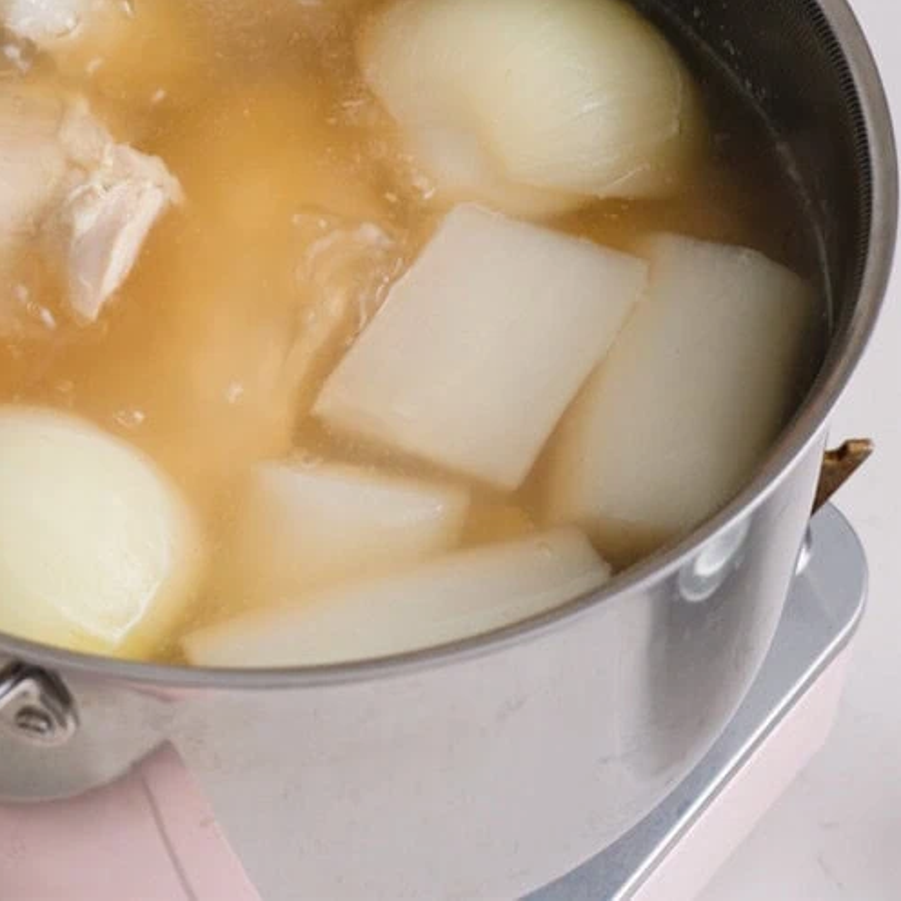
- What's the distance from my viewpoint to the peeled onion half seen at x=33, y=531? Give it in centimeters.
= 55
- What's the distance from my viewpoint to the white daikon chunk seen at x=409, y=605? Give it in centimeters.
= 56
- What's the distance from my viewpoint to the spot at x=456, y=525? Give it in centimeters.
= 58
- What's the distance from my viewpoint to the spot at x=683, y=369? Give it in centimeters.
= 60
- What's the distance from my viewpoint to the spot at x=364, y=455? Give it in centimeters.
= 59
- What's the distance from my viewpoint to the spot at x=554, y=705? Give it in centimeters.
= 52
